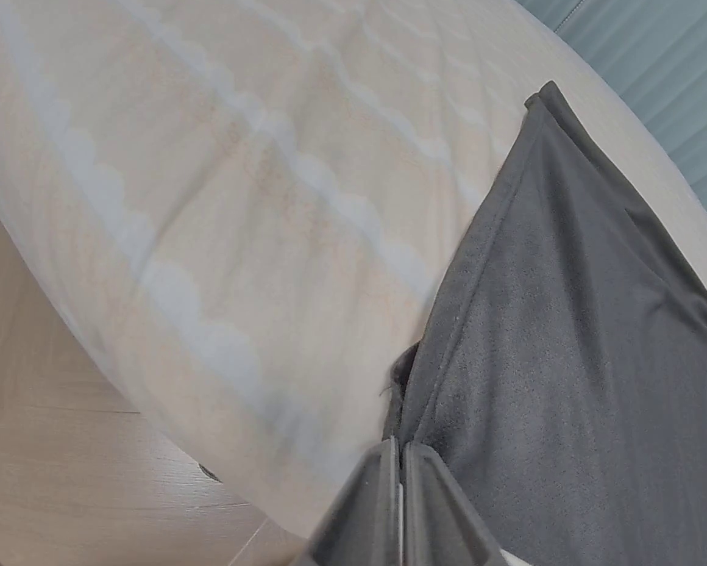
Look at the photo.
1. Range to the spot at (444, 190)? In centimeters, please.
Around 15.9 centimeters
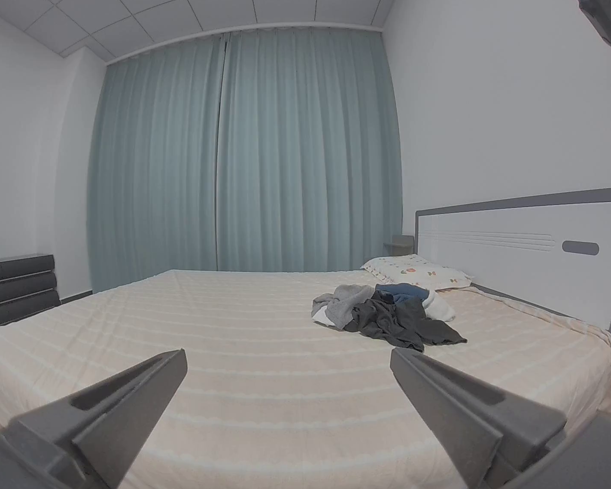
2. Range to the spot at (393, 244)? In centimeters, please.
Around 192.8 centimeters
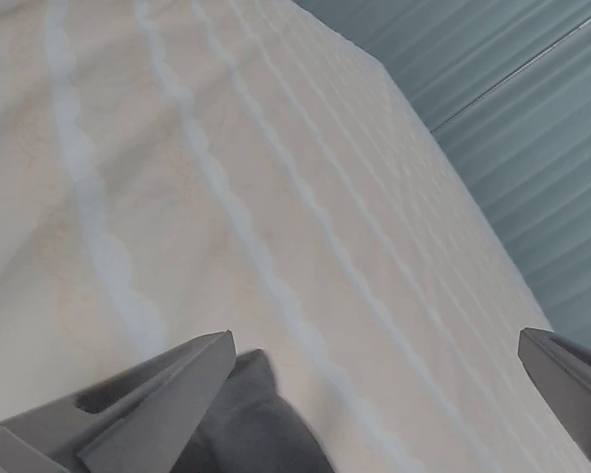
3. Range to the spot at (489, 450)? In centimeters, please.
Around 22.0 centimeters
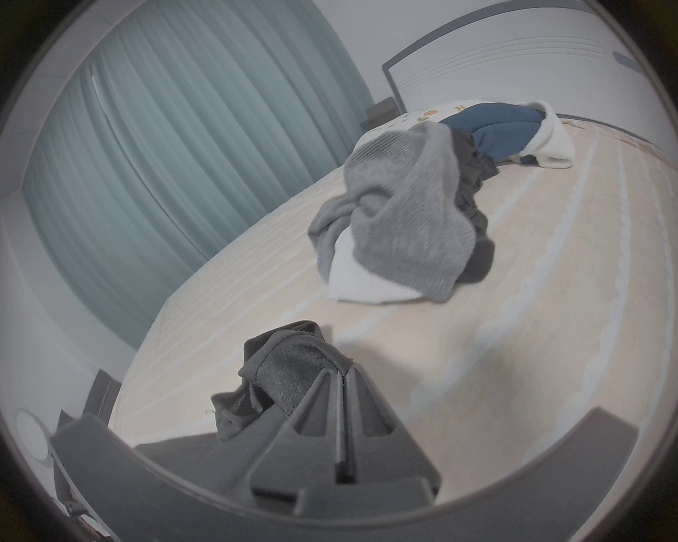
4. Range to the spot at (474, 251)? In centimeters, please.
Around 12.0 centimeters
